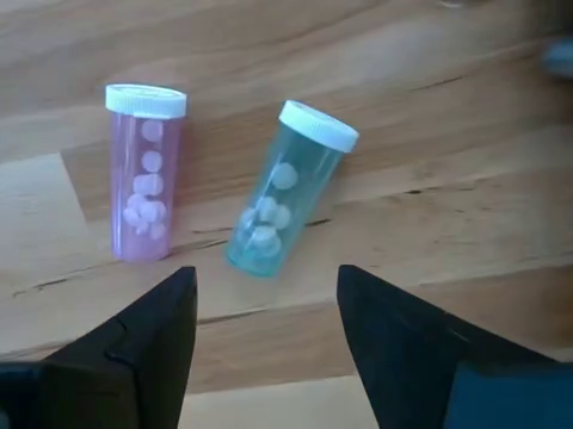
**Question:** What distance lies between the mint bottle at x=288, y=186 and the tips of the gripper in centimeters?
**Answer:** 4.4

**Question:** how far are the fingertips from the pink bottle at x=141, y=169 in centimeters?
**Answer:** 6.4

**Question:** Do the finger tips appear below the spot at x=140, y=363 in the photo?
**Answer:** no

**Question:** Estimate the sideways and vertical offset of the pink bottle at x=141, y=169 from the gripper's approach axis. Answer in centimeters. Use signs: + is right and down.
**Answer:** -4.5, -2.2

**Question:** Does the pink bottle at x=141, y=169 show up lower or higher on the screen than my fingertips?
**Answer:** higher

